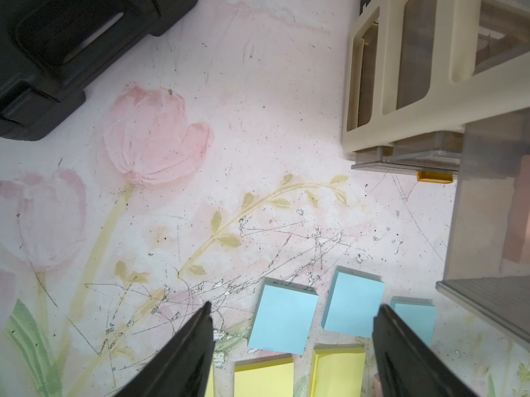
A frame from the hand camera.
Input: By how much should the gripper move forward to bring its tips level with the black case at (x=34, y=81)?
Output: 13.8 cm
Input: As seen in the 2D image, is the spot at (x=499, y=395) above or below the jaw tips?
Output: below
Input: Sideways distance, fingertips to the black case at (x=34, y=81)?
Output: left by 21.2 cm
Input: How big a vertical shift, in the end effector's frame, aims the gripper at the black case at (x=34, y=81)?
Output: up by 8.2 cm
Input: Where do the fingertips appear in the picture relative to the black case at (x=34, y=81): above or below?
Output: below
